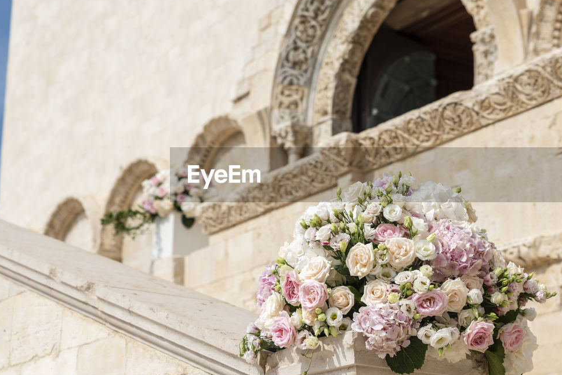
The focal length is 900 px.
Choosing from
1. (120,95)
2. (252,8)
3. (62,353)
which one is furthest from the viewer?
(120,95)

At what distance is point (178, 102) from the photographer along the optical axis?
10.1m

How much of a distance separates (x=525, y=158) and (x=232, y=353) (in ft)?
11.3

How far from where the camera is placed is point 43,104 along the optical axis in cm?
1259

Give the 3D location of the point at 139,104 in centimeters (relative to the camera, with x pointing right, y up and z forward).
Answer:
(-168, 99, 1069)

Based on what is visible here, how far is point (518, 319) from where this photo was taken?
2889mm

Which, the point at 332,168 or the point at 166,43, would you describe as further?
the point at 166,43

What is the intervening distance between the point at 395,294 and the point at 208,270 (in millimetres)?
5995

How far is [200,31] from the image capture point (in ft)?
32.7

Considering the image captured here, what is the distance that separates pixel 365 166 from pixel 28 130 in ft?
22.9

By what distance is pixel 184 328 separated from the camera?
3272 millimetres

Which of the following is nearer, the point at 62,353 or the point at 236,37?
the point at 62,353

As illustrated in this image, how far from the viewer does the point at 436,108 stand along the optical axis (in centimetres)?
660

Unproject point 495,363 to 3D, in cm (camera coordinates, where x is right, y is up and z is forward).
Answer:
(68, -56, 286)

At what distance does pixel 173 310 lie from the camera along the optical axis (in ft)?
11.2

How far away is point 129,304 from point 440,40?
24.8ft

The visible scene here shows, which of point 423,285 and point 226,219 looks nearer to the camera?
point 423,285

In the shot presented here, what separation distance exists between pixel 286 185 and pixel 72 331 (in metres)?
4.24

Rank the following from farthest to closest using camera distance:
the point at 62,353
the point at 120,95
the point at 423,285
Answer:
the point at 120,95 > the point at 62,353 > the point at 423,285

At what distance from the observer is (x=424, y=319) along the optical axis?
2.72 m

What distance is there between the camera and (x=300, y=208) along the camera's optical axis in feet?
25.7

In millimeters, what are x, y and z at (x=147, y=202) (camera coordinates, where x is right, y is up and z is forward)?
(-1288, -145, 8699)

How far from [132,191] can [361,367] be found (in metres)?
8.19
